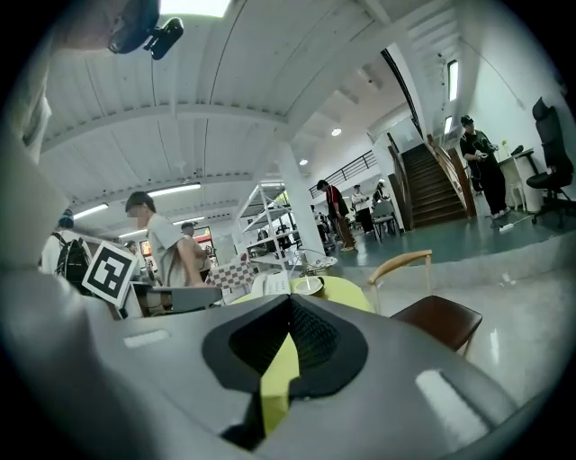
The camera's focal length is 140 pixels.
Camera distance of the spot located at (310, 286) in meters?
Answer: 0.42
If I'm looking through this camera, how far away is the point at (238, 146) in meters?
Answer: 2.26
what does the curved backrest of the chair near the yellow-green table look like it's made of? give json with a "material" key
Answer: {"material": "wood"}
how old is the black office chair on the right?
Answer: can't tell from the photo
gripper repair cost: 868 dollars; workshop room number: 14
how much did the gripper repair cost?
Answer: 868 dollars
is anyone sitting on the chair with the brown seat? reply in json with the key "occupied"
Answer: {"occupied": false}
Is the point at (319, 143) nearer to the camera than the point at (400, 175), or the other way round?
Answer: point at (400, 175)
